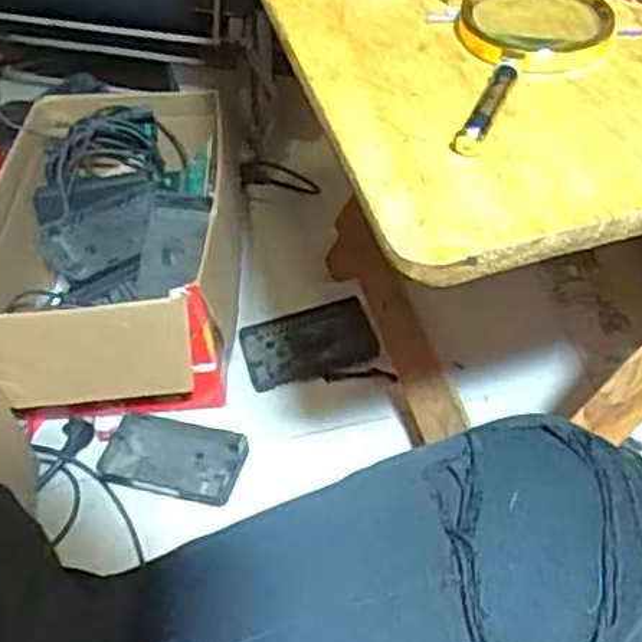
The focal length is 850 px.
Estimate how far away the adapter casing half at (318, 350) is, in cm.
106.6
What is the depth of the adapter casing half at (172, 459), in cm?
95.1
